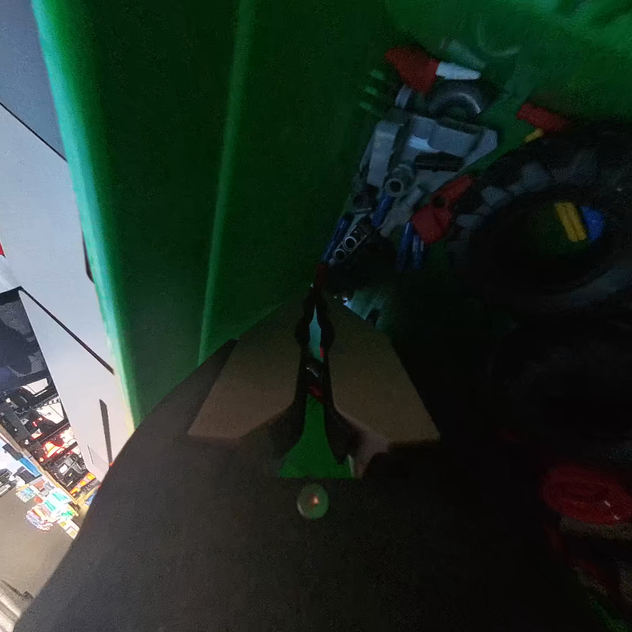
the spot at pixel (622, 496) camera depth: 11 cm.
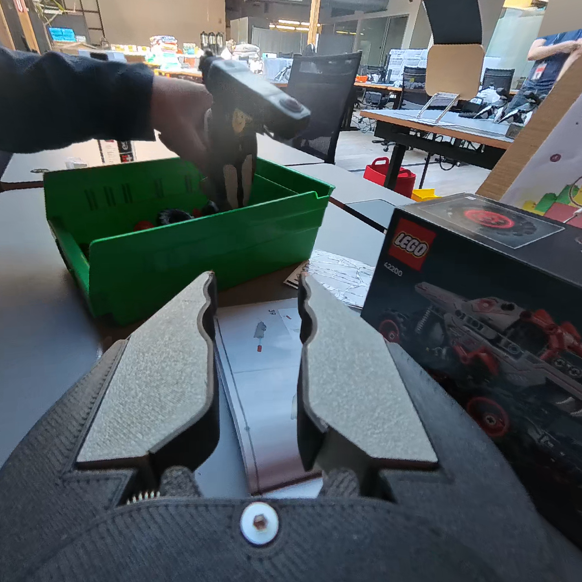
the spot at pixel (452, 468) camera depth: 6 cm.
